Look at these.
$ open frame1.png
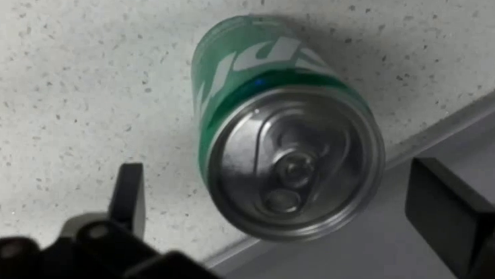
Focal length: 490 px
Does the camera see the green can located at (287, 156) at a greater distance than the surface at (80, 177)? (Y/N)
N.

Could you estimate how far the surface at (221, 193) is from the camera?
0.158m.

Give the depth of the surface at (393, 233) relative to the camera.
0.293m.

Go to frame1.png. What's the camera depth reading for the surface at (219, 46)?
0.203m.

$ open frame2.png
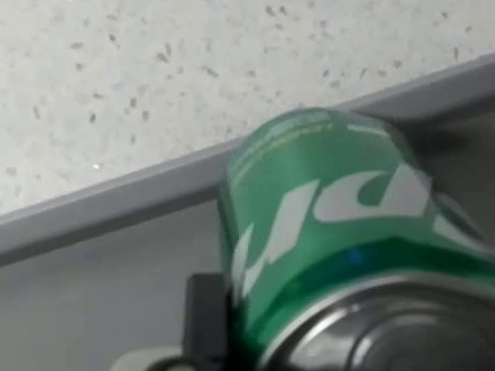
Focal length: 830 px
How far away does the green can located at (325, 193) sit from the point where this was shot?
0.160m.

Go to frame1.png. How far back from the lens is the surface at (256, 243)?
0.266m.

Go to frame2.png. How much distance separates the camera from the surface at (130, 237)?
0.273m.

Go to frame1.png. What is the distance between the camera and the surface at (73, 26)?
0.225m.

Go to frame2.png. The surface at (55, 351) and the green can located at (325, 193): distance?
0.162m.

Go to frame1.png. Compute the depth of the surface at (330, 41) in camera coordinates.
0.245m.

